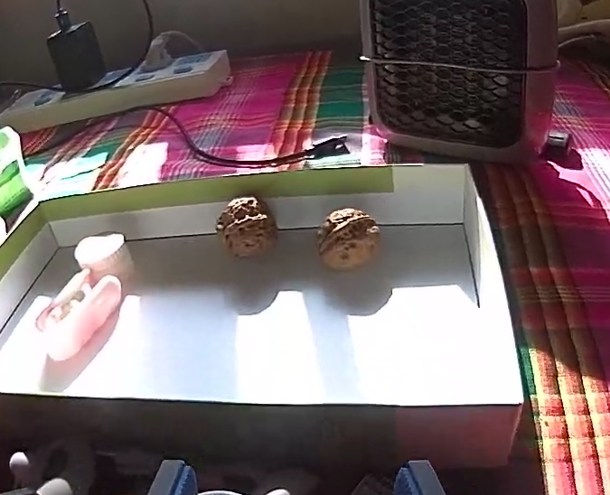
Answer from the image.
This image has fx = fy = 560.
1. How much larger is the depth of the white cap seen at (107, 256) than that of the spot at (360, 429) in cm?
The white cap seen at (107, 256) is farther by 11.3cm.
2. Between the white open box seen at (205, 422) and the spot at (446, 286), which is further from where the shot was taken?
The spot at (446, 286) is further.
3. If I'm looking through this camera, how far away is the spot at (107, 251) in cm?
Roughly 27.3cm.
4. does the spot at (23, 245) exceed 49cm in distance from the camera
No.
